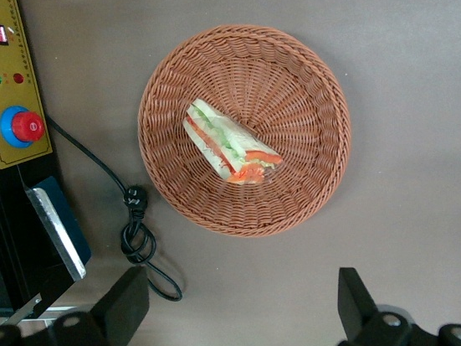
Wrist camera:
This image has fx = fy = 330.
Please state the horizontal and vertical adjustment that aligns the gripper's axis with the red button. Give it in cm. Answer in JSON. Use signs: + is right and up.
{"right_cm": -31.3, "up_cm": 6.2}
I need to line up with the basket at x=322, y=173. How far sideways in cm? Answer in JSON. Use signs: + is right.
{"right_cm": 8.9}
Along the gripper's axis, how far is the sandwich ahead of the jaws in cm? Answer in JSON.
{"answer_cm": 24.2}
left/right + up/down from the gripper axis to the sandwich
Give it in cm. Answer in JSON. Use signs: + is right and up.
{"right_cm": -3.9, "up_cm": 4.3}
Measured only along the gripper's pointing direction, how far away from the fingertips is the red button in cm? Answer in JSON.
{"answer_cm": 28.5}
